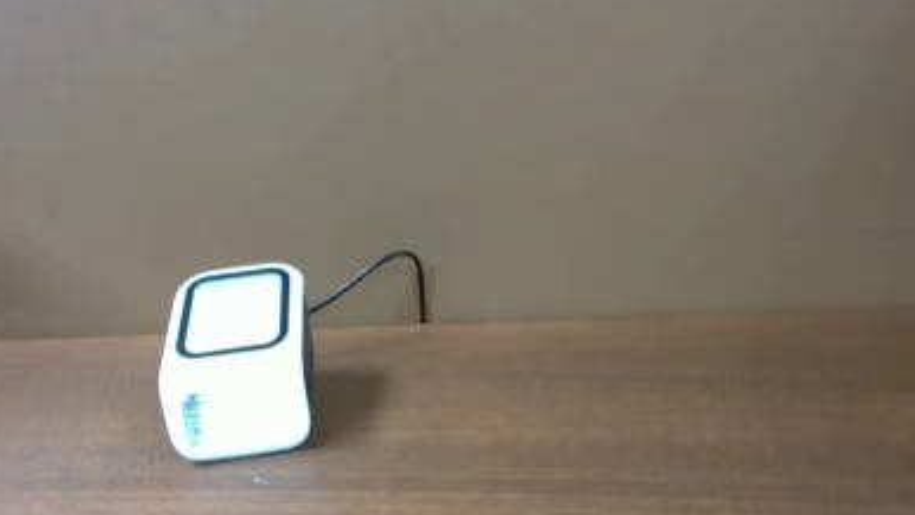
Please work out how wide the white barcode scanner is. Use centimetres. Round it. -> The white barcode scanner measures 9 centimeters across.
Quick one: depth of the white barcode scanner in centimetres? Round it. -> Looking through the camera, the white barcode scanner is about 47 centimeters away.
